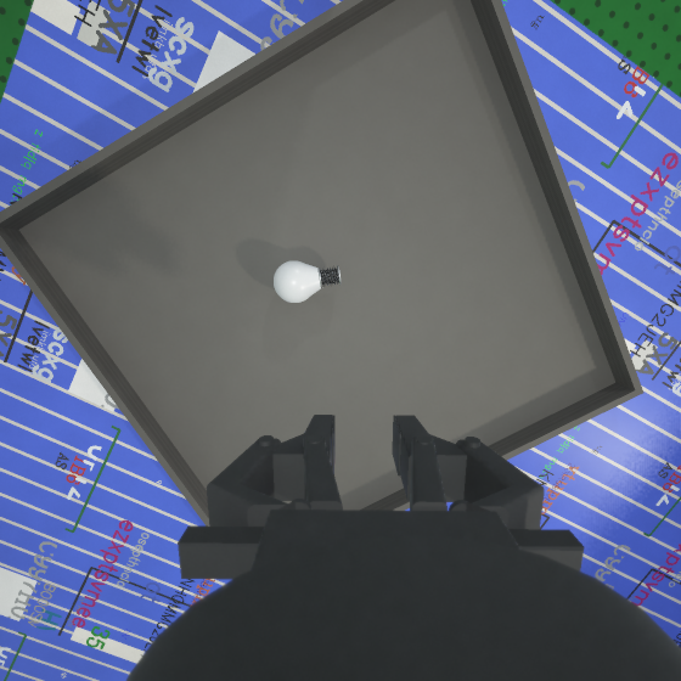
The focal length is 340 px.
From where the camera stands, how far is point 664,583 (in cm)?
27.0

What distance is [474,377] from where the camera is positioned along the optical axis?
8.87 inches

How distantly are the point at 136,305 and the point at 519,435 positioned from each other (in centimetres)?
25.9

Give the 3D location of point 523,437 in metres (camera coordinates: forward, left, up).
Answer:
(0.227, -0.121, -0.064)

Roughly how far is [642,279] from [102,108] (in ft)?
1.106

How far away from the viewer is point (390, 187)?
0.653 feet

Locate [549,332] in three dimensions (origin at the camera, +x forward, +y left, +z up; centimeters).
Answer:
(22.1, -13.4, 0.5)

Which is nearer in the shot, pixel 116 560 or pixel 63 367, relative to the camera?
pixel 63 367

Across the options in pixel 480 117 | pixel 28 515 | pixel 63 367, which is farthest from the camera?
pixel 28 515

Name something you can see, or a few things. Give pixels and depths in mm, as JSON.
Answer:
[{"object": "bulb", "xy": [303, 280], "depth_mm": 186}, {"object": "tray", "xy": [360, 185], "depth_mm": 198}]

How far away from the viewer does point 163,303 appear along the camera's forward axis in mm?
208

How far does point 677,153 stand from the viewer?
204 mm

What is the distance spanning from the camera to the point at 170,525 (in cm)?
24.4

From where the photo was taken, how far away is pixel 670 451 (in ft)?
0.805

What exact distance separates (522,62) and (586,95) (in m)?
0.052

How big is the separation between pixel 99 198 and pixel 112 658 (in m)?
0.338

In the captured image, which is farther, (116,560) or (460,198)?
(116,560)

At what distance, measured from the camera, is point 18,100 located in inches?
7.32
